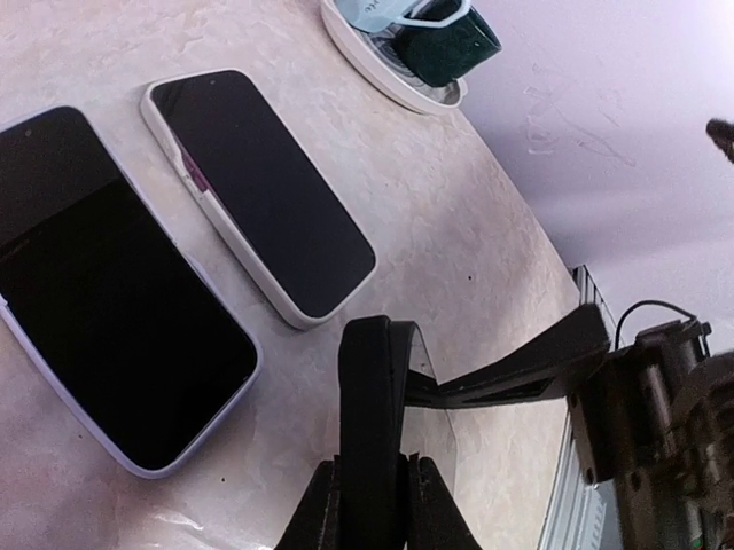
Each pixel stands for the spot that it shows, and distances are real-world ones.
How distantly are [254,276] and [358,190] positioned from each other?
4.35 inches

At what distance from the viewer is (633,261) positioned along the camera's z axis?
53.0 centimetres

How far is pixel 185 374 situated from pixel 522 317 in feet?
1.007

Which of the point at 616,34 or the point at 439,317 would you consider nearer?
the point at 439,317

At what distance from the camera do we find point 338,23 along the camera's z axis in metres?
0.306

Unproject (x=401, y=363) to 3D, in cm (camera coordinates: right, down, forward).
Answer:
(0.7, 1.8, 8.3)

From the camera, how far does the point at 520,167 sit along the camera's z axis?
54.3 cm

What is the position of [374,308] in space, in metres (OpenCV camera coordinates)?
(0.004, 0.019, 0.232)

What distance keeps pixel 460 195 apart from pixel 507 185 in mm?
137

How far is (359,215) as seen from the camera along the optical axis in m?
0.256

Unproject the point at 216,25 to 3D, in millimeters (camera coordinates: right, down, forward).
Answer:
(-107, -176, 234)

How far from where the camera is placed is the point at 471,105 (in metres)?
0.528

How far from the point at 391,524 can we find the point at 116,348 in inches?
4.37

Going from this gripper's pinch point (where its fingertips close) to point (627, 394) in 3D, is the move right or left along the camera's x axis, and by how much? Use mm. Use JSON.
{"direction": "right", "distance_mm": 102}

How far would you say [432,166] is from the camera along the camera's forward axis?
0.350 meters

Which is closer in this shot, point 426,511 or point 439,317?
point 426,511

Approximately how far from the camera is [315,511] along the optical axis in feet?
0.218

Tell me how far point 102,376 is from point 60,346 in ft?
0.060

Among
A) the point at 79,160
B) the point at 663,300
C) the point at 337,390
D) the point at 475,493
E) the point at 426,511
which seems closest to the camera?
the point at 426,511

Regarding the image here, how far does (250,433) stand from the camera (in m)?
0.156

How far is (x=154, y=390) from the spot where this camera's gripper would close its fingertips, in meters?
0.084

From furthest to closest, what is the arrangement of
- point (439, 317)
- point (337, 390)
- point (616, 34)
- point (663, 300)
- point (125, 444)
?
point (663, 300), point (616, 34), point (439, 317), point (337, 390), point (125, 444)

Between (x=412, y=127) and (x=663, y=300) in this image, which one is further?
(x=663, y=300)

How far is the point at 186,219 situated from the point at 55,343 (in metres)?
0.085

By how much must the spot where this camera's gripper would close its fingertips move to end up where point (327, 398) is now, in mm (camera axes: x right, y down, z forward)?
(-21, 8, 94)

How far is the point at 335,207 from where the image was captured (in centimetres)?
22.4

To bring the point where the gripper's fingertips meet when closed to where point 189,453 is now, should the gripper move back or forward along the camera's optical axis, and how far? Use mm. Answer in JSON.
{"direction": "forward", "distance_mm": 31}
